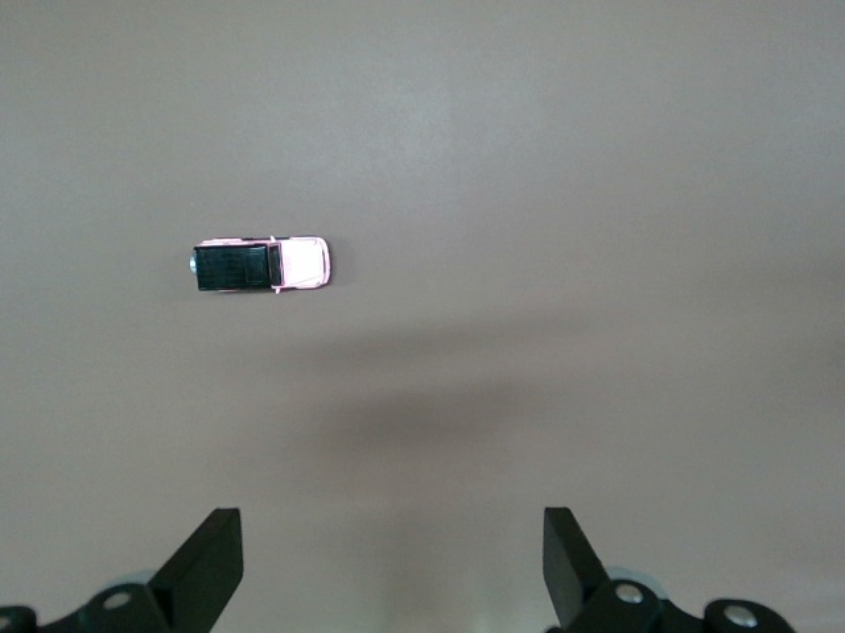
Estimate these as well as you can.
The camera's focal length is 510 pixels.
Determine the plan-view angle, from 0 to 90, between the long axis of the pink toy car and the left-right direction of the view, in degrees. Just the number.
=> 0
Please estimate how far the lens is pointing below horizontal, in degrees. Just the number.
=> 79
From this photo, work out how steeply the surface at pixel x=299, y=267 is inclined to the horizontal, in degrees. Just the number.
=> 15
